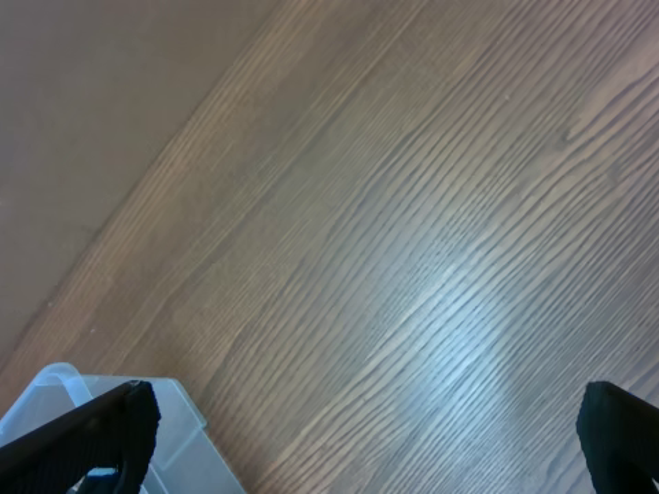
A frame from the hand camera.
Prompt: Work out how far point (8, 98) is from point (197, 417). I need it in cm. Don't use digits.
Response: thirty-seven centimetres

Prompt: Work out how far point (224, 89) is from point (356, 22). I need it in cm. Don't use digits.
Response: eighteen centimetres

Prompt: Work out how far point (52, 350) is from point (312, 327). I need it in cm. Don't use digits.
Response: thirty-eight centimetres

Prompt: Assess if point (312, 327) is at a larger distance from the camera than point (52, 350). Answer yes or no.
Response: no

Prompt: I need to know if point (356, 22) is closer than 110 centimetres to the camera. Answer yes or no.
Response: yes

